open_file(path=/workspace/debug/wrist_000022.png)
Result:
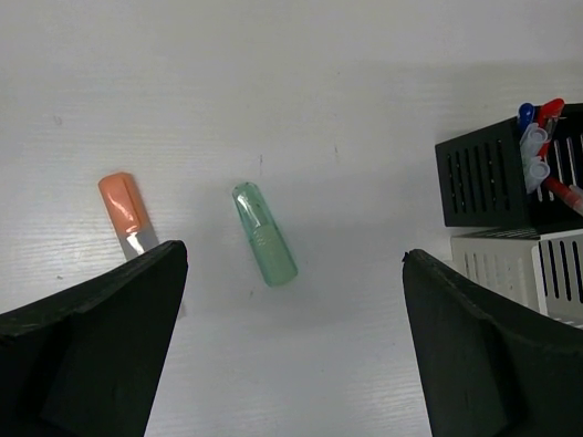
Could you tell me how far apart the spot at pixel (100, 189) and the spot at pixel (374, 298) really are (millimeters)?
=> 232mm
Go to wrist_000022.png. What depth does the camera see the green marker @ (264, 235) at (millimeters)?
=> 340mm
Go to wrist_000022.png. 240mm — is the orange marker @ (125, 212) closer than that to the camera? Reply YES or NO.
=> NO
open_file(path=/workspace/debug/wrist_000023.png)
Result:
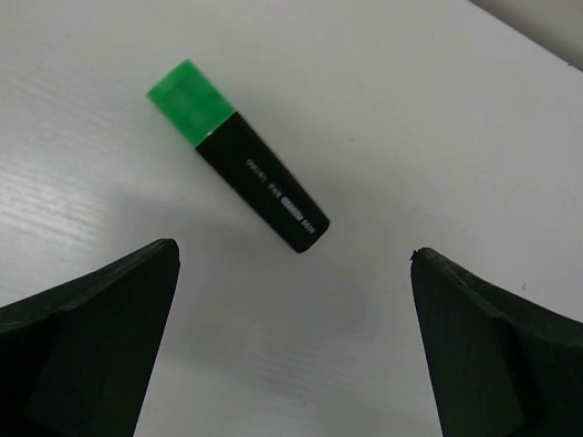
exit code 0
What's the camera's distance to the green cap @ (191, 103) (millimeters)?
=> 195mm
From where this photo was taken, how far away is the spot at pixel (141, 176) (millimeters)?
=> 208mm
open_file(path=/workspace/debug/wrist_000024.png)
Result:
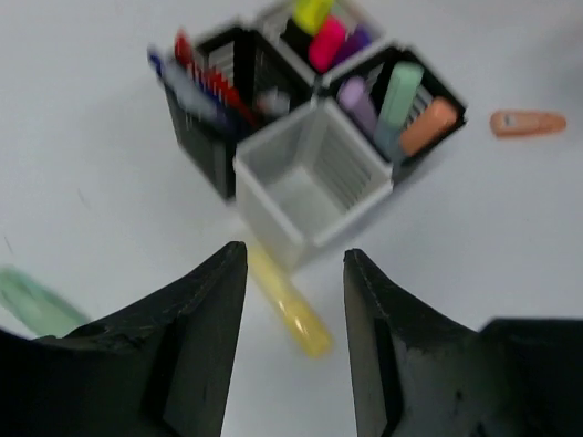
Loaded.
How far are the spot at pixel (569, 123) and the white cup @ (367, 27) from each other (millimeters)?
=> 276mm
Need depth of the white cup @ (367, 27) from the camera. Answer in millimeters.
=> 337mm
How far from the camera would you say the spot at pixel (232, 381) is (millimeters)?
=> 336mm
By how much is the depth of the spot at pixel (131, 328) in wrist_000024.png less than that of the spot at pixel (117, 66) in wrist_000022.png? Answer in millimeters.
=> 257mm
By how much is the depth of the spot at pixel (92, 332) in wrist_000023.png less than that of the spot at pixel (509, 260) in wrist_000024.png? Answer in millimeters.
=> 299mm
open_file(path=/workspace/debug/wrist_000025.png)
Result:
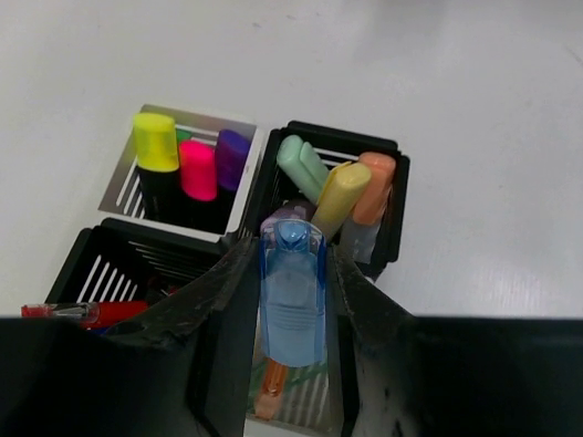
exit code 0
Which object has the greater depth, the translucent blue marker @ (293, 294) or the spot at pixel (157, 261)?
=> The spot at pixel (157, 261)
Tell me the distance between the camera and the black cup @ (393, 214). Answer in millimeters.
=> 247mm
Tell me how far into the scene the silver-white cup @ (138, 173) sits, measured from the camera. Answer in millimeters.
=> 279mm
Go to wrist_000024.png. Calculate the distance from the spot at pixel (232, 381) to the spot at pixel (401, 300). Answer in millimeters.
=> 273mm
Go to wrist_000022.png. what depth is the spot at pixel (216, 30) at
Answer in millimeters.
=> 349mm
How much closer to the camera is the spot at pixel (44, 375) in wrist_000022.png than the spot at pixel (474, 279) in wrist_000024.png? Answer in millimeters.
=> 311mm
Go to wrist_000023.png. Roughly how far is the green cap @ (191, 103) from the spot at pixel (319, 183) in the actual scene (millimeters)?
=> 76mm
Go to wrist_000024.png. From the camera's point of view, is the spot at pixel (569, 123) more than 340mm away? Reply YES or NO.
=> YES
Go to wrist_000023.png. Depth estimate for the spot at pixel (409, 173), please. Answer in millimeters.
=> 243mm
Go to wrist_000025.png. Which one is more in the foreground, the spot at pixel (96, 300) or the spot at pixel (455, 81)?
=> The spot at pixel (96, 300)
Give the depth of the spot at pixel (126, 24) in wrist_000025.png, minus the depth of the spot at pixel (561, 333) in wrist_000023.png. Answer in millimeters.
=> 366mm
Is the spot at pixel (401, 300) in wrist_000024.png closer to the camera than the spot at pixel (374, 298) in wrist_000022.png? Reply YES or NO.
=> YES
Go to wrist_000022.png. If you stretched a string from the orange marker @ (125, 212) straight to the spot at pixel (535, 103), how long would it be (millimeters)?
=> 382mm
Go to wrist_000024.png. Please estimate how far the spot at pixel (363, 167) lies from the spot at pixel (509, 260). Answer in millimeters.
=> 189mm
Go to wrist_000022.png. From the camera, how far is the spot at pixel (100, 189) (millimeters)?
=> 319mm
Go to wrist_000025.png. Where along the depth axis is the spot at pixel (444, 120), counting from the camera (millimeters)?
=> 394mm
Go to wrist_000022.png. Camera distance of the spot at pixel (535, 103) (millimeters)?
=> 404mm
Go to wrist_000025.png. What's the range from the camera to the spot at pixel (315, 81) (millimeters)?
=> 411mm
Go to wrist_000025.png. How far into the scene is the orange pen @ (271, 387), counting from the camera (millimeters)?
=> 244mm
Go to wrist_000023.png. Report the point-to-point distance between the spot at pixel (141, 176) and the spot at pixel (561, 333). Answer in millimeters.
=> 183mm
